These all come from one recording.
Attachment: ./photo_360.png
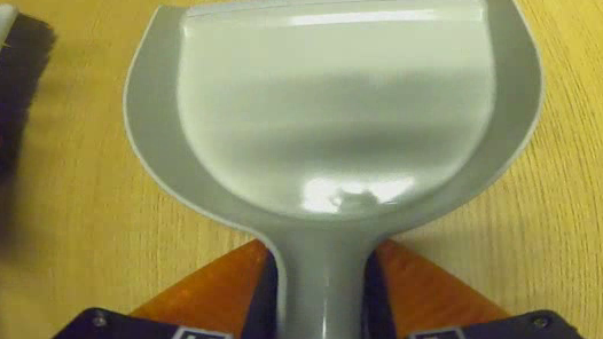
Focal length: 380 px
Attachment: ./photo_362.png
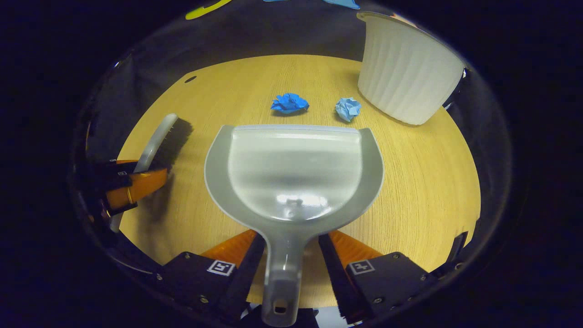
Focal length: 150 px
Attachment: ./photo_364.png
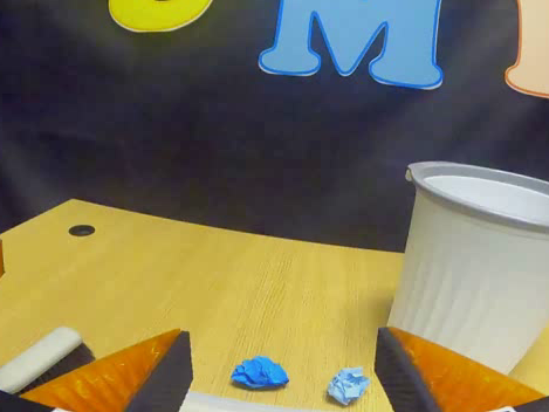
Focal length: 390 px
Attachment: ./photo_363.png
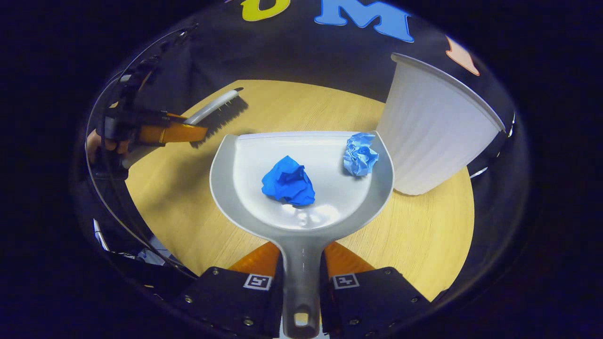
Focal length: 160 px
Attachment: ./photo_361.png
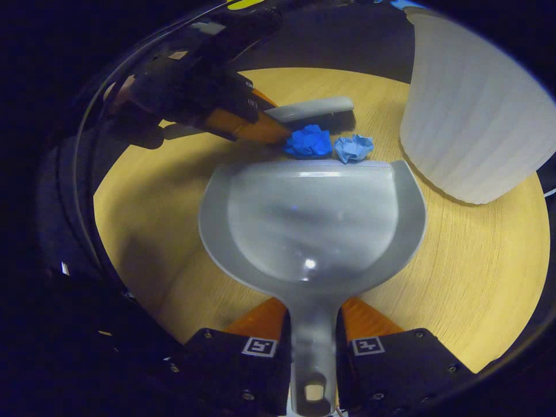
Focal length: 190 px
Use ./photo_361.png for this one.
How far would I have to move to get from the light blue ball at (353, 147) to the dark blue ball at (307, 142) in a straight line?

Approx. 2.0 in.

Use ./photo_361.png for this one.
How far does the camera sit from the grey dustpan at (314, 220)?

Approx. 6.7 in.

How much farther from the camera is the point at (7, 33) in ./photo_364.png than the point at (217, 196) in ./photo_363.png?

18.9 in.

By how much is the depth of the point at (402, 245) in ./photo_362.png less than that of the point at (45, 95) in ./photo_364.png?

22.0 in.

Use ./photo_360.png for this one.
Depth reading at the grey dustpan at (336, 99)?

Approx. 6.6 in.

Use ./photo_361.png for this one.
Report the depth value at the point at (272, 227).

Approx. 6.9 in.

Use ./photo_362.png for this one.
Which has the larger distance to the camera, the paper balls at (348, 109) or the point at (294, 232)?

The paper balls at (348, 109).

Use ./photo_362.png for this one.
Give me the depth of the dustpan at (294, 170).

Approx. 6.6 in.

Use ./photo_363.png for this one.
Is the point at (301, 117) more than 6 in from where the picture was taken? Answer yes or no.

Yes.

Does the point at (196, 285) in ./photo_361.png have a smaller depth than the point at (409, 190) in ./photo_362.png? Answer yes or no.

No.

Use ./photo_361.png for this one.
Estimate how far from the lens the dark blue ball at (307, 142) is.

Approx. 7.8 in.

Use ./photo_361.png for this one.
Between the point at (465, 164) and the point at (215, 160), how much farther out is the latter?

Approx. 6.7 in.

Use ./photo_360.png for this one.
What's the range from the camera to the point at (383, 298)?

Approx. 4.1 in.

